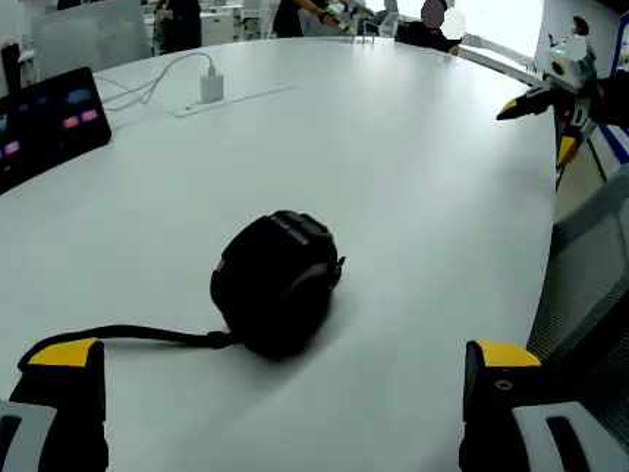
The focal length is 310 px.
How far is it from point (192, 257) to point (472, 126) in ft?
2.126

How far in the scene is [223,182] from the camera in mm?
356

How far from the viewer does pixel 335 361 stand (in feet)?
0.717

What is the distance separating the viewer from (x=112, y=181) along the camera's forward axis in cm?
33.3

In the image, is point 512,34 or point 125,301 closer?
point 125,301

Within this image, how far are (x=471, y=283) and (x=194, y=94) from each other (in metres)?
0.614

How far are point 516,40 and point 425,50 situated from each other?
143.38 inches

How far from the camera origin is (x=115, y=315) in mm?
210

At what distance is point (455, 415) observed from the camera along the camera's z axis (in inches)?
7.51

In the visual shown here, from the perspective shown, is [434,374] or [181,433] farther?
[434,374]

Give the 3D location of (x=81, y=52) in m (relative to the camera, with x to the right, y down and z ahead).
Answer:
(-0.794, -0.607, 0.690)

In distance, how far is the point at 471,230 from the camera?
34.1cm

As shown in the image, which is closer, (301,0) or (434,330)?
(434,330)

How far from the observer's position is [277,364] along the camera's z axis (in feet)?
0.686

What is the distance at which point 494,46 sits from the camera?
370.0 centimetres

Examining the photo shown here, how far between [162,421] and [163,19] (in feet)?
9.861

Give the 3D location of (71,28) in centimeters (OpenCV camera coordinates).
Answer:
(-82.1, -67.9, 62.0)

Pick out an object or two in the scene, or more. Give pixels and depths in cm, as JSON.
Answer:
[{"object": "tape measure", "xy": [276, 280], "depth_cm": 16.8}]
